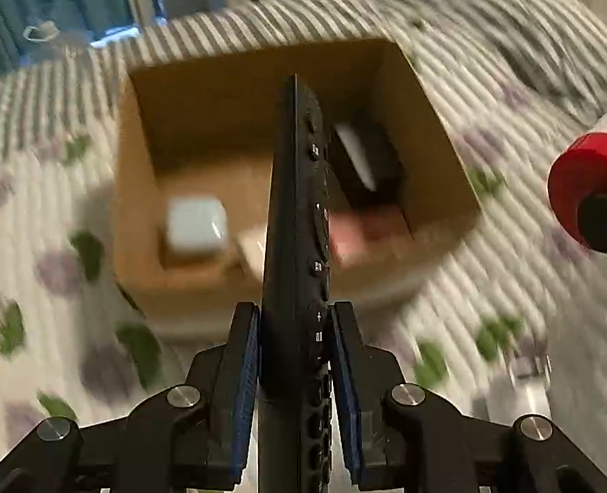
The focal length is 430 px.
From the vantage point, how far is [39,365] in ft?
0.869

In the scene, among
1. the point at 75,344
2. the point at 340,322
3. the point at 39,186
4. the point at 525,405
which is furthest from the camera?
the point at 39,186

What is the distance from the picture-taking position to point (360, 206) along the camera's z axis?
35.6 centimetres

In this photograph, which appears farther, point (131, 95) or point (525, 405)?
point (131, 95)

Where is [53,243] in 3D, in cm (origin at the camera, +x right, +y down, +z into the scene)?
(-21.3, 0.1, 32.1)

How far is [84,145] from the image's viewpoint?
1.246 feet

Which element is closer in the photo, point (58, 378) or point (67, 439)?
point (67, 439)

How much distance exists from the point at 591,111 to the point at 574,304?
0.187m

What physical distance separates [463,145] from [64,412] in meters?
0.390

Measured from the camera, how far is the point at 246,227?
0.349 meters

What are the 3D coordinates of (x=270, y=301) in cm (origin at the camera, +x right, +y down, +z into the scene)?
(-0.9, 1.5, 11.3)

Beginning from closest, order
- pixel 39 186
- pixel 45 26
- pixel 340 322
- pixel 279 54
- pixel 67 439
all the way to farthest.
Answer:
pixel 67 439 → pixel 340 322 → pixel 279 54 → pixel 39 186 → pixel 45 26

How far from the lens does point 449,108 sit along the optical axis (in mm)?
379

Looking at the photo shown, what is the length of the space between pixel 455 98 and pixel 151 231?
304 mm

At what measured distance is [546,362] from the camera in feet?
0.882

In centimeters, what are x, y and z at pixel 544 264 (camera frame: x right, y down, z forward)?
(19.3, 1.8, 30.5)

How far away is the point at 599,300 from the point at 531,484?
25.7 cm

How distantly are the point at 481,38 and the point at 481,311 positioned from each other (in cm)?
28.8

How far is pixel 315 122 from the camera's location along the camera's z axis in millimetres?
128

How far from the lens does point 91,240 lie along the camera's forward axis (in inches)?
13.05

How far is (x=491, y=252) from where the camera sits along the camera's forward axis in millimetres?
332

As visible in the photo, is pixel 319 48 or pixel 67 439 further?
pixel 319 48

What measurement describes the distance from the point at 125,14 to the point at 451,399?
2.244m
